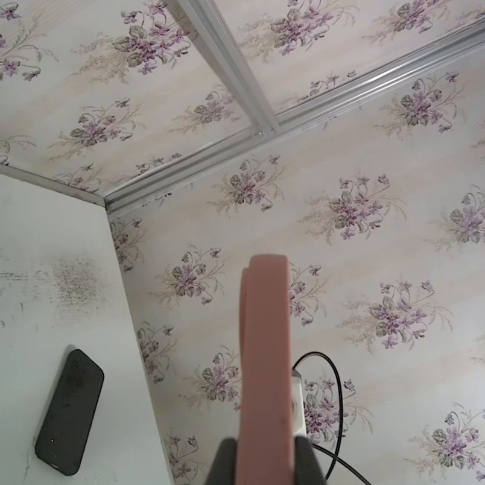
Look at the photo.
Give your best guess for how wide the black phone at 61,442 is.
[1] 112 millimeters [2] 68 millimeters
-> 2
